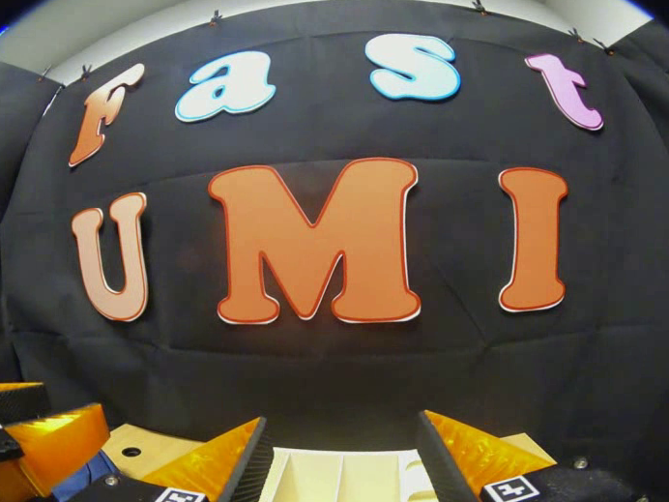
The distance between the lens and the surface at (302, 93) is 530 millimetres.
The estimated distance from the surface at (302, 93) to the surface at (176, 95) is 307 millimetres.
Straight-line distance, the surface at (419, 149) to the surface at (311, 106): 216 millimetres.
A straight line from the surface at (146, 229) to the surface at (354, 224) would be 406 millimetres long.
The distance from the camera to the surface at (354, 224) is 487 millimetres.
